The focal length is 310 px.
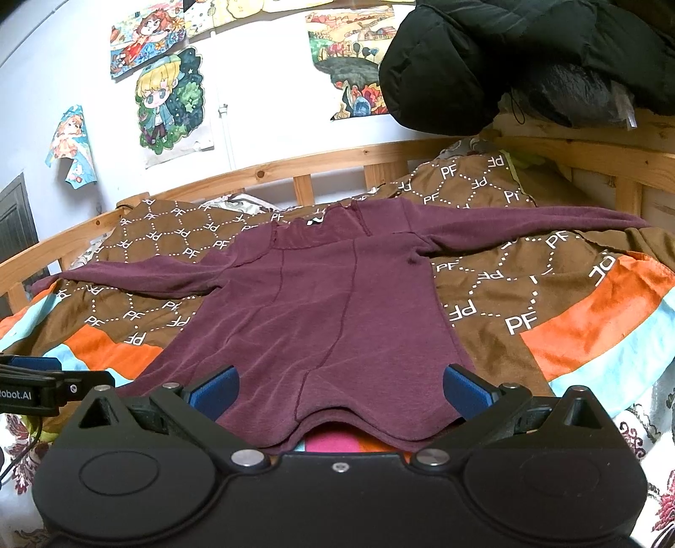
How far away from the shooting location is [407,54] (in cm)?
46.8

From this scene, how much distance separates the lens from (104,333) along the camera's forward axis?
1.258 feet

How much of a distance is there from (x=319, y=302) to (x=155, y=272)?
1.128 ft

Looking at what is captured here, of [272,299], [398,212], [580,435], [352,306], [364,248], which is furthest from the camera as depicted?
[398,212]

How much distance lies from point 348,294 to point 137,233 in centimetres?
51.6

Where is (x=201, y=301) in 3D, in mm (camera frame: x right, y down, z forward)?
(-233, 17, 493)

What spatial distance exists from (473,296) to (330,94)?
0.732 m

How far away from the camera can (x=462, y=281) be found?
36.7 cm

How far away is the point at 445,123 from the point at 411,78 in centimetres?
11.6

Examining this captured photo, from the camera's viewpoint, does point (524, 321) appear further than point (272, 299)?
No

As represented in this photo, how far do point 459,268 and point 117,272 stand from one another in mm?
579

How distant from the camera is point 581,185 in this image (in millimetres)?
445

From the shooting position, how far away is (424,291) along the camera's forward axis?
0.386 m

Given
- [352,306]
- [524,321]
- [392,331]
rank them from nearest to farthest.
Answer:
[524,321] → [392,331] → [352,306]

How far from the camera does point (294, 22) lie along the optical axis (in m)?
0.661

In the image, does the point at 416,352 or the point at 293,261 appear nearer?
the point at 416,352

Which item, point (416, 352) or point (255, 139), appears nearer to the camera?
point (416, 352)

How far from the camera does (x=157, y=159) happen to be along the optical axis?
0.817 metres

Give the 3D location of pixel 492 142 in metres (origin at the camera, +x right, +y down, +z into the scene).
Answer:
(0.363, -0.357, 0.634)

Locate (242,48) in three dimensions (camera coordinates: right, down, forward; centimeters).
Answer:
(-29.0, -71.7, 69.0)

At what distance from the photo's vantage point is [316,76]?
2.440ft

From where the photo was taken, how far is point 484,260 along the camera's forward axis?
1.281 feet

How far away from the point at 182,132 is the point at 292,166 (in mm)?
386
